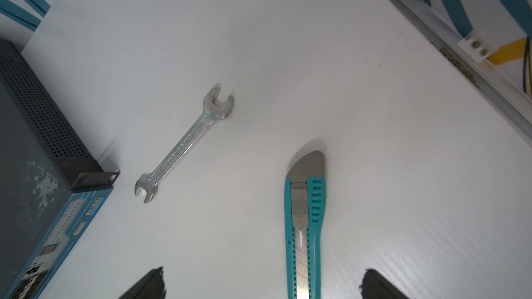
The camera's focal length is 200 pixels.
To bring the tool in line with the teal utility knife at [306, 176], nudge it right.
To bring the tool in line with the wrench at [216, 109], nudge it left.
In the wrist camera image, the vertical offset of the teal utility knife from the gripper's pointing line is 0.003 meters up.
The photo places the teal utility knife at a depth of 0.170 meters.
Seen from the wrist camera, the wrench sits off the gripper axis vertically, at 0.041 meters up.
